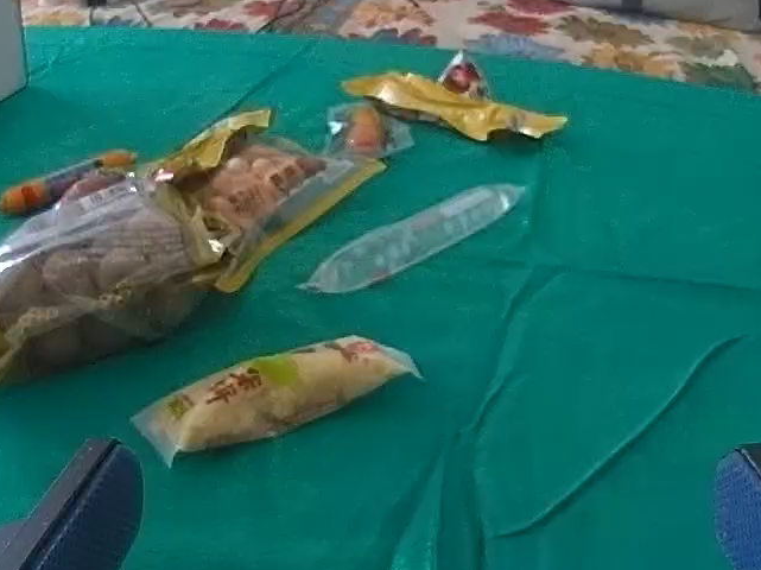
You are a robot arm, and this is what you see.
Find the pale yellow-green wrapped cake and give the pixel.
column 283, row 391
